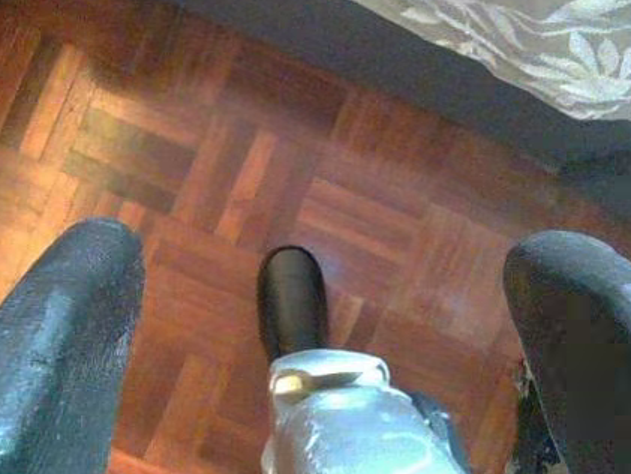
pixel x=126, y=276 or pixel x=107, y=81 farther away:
pixel x=107, y=81
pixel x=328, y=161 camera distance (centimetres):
66.5
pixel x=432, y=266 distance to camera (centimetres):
68.6
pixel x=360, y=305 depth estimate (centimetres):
68.3
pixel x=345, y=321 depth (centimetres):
68.2
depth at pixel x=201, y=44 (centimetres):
64.0
